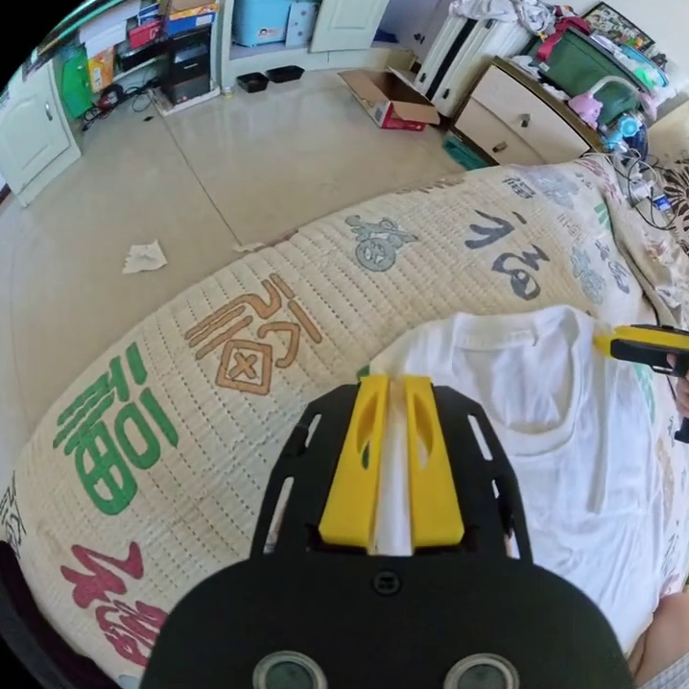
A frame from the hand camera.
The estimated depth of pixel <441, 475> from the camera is 7 centimeters.
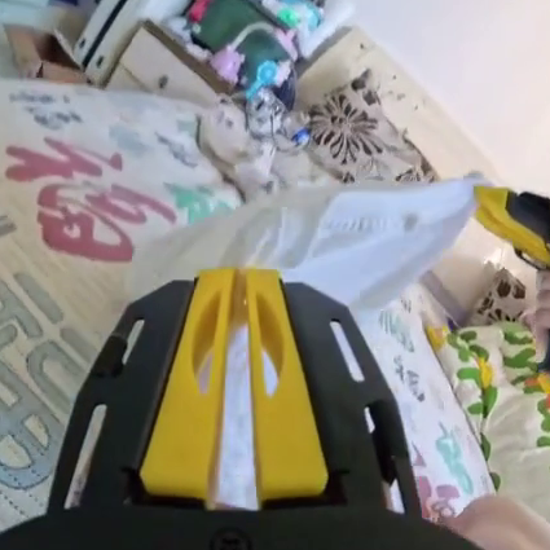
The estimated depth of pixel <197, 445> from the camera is 7 centimeters.
